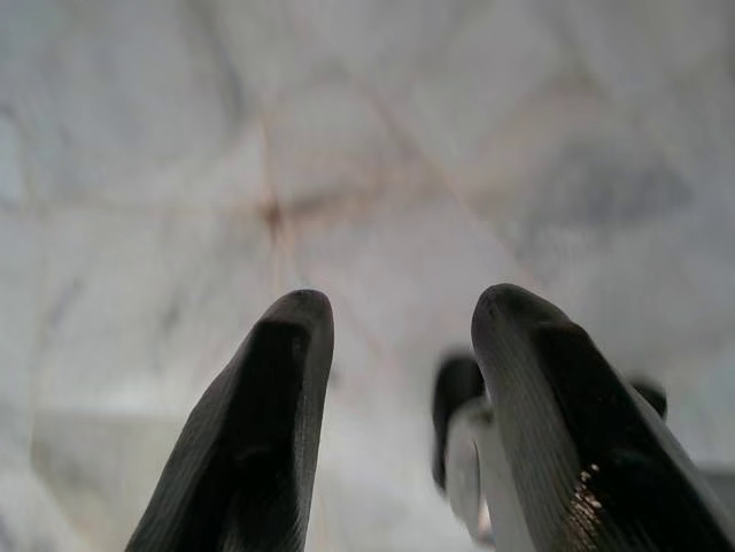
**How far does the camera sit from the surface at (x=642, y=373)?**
The depth is 65.0 cm.

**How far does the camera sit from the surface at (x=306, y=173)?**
The depth is 70.1 cm.

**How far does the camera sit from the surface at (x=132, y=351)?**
The depth is 72.3 cm.

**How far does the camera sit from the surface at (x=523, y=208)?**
The depth is 67.2 cm.

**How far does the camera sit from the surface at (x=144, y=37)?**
The depth is 82.3 cm.

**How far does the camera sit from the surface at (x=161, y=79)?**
The depth is 80.8 cm.

